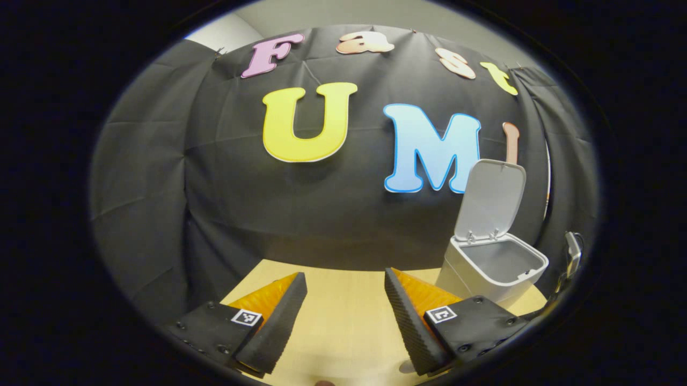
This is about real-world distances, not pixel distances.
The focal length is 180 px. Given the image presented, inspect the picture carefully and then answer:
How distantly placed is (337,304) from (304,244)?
280mm

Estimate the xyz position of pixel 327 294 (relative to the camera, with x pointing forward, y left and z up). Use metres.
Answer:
(0.491, 0.056, -0.389)

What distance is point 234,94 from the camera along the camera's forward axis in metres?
0.507

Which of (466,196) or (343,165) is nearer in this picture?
(466,196)

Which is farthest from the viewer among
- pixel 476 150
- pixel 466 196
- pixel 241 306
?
pixel 476 150

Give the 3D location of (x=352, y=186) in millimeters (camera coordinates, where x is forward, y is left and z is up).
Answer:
(541, -30, 30)

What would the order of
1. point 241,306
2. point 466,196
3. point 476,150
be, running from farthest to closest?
1. point 476,150
2. point 466,196
3. point 241,306

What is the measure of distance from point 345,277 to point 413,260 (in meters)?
0.273

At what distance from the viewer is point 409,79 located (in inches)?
19.49

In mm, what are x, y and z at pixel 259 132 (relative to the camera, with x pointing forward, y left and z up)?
(528, 306, 256)

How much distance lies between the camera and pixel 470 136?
46.6cm

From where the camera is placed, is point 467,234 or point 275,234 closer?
point 467,234

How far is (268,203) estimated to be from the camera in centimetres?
57.5

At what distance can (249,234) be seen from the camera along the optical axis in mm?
616

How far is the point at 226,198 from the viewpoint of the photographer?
589 mm

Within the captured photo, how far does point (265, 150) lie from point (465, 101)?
834mm

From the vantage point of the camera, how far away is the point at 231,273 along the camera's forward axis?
0.648 metres

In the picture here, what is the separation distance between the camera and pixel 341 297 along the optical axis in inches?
18.89

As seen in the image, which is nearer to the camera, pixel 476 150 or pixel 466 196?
pixel 466 196

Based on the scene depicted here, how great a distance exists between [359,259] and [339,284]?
0.443ft

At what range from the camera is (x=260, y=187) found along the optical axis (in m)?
0.565

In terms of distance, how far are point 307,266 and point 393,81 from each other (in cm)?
90.7

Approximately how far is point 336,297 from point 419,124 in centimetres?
72.0
